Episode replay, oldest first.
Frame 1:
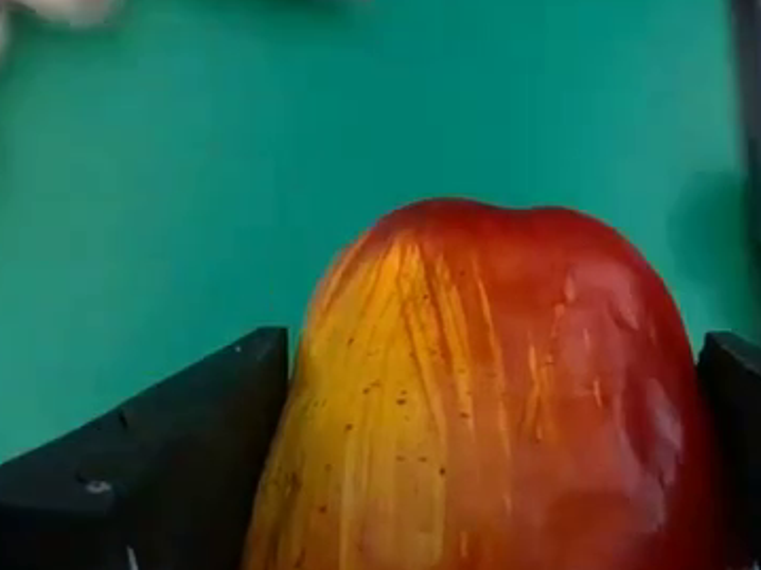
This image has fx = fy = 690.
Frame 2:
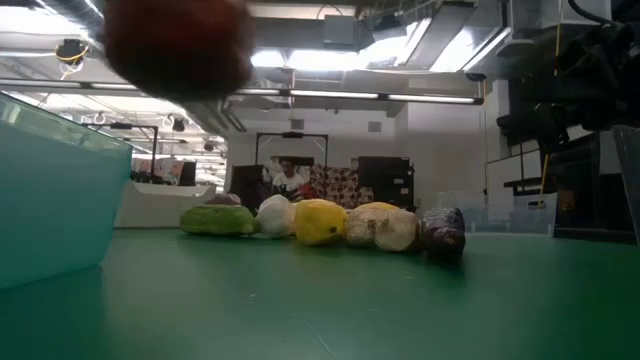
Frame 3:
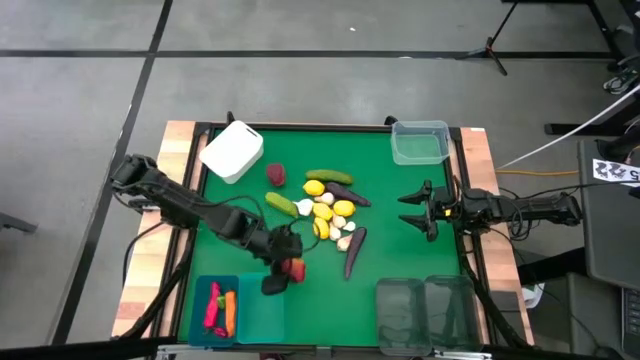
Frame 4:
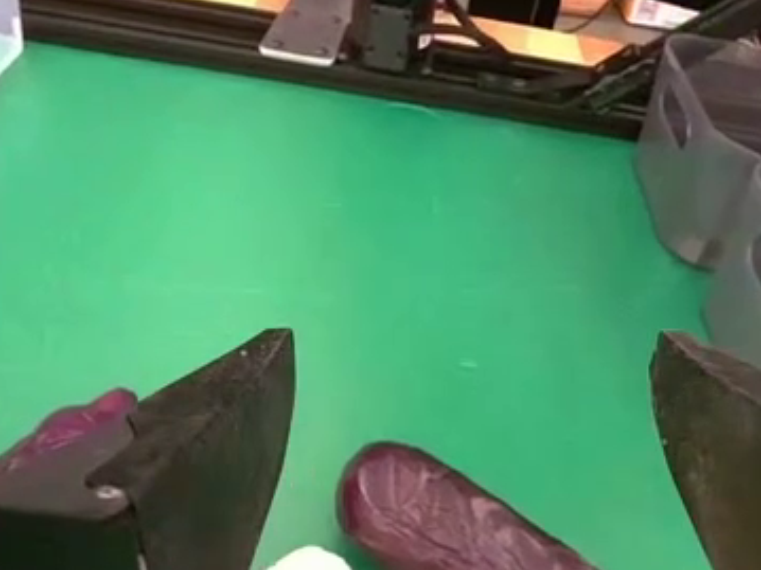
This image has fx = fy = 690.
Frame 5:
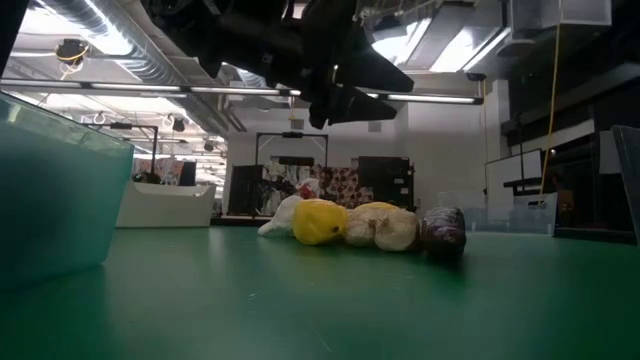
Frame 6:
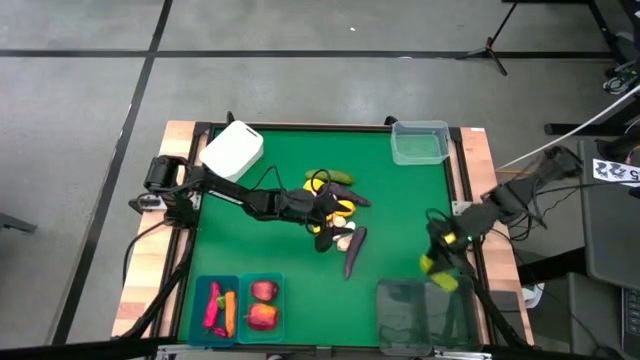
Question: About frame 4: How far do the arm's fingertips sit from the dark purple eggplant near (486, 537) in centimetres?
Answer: I'd put it at 11.9 centimeters.

